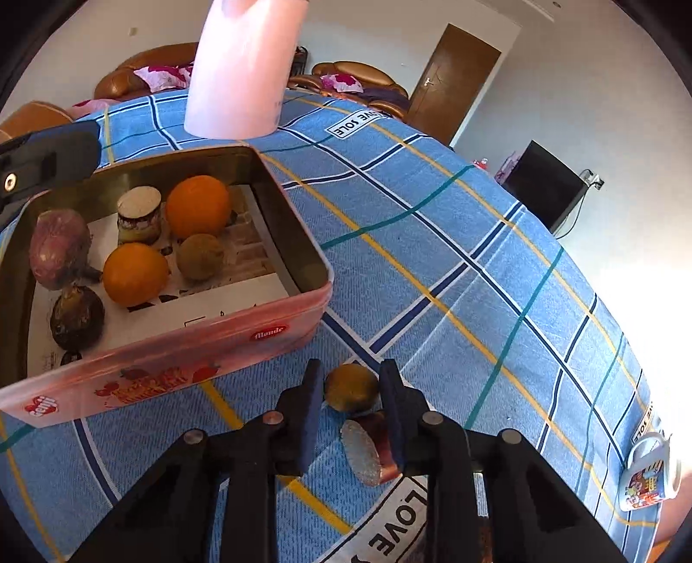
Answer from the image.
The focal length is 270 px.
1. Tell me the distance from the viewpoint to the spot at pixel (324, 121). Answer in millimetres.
~312 millimetres
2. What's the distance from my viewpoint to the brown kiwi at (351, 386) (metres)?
~0.113 metres
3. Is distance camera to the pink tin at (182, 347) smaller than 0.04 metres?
no
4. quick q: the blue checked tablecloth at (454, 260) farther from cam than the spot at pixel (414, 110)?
no
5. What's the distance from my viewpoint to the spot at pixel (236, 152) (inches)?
~6.6 inches
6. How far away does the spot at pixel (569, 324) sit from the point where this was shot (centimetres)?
~21.9 centimetres
